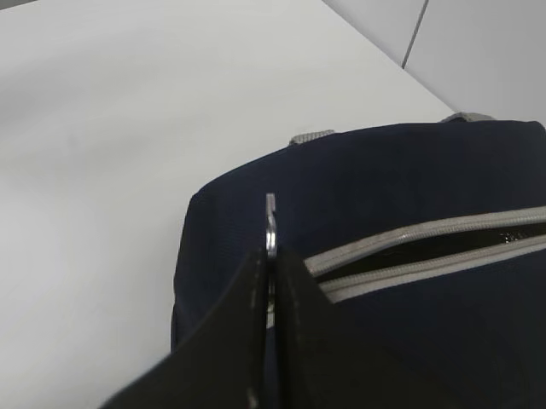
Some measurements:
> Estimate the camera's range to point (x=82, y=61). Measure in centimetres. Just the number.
58.3
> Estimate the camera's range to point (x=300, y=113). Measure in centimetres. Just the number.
53.2
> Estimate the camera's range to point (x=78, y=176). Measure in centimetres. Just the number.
46.4
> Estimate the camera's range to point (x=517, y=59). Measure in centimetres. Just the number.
44.8
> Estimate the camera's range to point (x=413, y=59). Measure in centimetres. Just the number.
57.6
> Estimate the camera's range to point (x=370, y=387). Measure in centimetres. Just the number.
6.0
